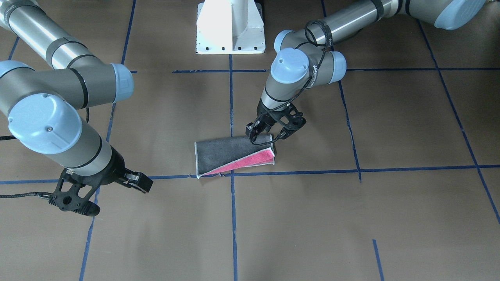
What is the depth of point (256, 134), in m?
0.805
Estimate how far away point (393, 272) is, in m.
0.741
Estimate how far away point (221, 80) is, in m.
0.972
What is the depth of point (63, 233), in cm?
74.7
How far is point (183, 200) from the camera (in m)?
0.793
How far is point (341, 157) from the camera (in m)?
0.880
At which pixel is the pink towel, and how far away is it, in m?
(215, 156), 0.850 m
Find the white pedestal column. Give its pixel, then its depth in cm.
(224, 26), 100.5 cm
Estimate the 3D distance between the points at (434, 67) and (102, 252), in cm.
130.6
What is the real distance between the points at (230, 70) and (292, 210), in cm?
54.5
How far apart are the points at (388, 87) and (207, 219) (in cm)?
80.2
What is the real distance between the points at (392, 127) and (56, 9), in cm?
136.3
